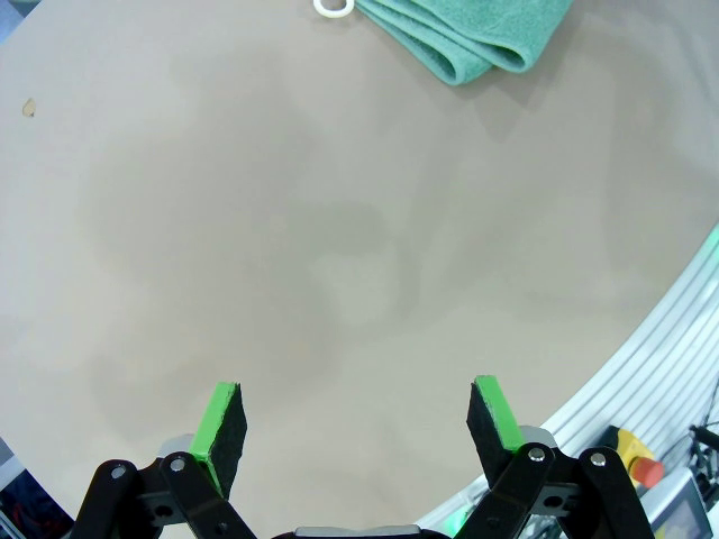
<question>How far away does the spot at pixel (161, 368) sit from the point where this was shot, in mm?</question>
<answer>280 millimeters.</answer>
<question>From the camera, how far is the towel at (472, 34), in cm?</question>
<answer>26.4 centimeters.</answer>
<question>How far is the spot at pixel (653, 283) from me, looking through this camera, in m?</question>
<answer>0.309 meters.</answer>
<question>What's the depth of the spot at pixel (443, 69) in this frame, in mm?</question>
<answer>272 millimeters.</answer>
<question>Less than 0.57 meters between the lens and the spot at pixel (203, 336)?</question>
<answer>Yes.</answer>
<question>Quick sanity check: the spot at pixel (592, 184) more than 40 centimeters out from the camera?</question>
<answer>No.</answer>
